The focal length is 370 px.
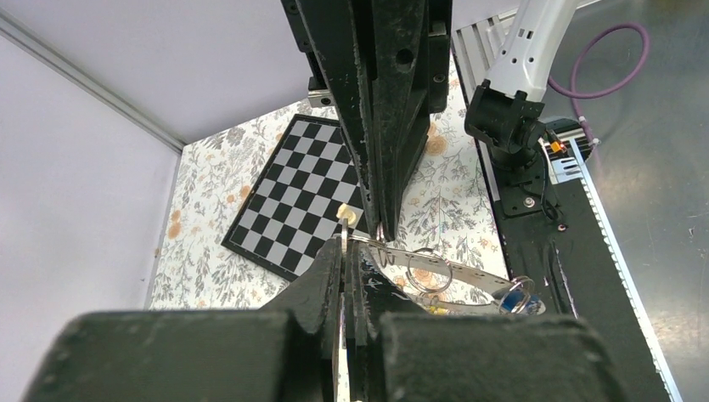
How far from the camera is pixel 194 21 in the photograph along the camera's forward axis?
2.249 feet

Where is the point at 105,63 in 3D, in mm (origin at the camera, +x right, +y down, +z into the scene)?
(-518, -286, 753)

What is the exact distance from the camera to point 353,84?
15.0 cm

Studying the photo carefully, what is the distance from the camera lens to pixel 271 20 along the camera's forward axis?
2.266ft

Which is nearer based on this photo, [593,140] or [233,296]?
[593,140]

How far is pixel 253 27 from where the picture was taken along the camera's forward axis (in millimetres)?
702

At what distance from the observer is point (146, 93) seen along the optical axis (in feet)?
2.718

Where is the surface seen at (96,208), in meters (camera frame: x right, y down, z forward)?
(-0.531, 0.016, 0.743)

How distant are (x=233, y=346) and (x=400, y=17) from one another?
0.135 metres

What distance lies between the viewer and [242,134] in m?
0.874

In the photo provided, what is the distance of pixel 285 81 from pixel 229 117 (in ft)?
0.622

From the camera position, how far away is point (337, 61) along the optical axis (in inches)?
5.79

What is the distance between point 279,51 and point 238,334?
798 mm

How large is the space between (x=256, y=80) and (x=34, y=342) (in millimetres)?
628

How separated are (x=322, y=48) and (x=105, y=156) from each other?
832 mm

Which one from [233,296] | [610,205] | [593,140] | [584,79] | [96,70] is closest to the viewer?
[610,205]

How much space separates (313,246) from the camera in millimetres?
620

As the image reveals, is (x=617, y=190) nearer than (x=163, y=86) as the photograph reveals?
Yes

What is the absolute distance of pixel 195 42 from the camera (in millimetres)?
723

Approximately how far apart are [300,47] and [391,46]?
0.168 feet

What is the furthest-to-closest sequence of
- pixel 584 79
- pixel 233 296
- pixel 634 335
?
pixel 233 296 → pixel 584 79 → pixel 634 335

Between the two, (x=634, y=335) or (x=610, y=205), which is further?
(x=610, y=205)

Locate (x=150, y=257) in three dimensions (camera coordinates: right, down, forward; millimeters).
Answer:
(-469, 129, 833)
